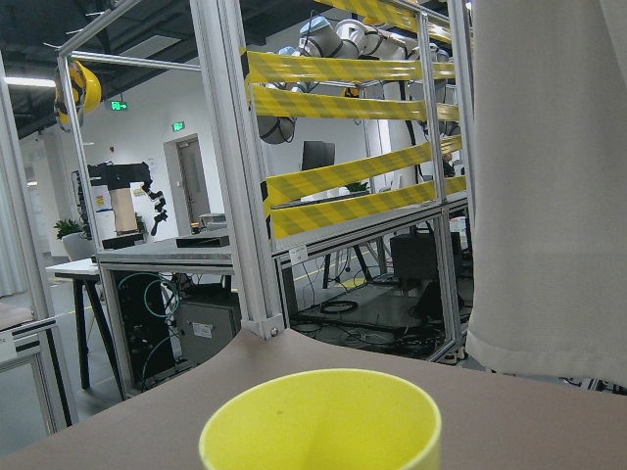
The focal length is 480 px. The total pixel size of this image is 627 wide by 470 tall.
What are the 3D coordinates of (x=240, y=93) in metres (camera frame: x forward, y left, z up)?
(0.627, 0.146, 0.186)

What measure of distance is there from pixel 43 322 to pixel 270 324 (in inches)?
23.43

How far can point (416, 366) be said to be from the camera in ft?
1.578

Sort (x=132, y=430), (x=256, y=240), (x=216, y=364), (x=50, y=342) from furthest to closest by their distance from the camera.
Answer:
(x=50, y=342) > (x=256, y=240) > (x=216, y=364) > (x=132, y=430)

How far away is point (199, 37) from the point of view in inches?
23.69

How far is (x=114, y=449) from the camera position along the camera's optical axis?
1.332 ft

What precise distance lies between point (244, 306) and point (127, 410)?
8.36 inches

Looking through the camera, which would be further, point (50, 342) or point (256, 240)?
point (50, 342)

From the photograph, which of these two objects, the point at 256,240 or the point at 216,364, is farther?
the point at 256,240

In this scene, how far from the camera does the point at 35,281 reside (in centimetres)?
95.8

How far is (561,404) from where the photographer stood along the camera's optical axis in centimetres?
37.5

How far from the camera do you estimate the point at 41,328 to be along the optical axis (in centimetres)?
94.0

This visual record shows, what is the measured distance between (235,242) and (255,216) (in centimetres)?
4.4

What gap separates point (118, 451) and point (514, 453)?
1.048ft

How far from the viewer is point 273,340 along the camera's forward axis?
0.617 m

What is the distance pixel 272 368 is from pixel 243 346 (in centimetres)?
9.0

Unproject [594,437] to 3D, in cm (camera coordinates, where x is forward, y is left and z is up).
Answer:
(32.8, -16.8, -14.0)

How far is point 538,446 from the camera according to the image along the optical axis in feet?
1.071

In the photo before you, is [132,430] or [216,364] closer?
[132,430]

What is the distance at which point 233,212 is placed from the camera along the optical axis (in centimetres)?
64.2

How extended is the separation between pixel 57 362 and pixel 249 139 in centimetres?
70.1

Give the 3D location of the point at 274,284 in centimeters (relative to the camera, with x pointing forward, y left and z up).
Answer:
(67.0, 10.7, -7.0)

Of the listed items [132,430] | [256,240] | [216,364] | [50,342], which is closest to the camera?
[132,430]
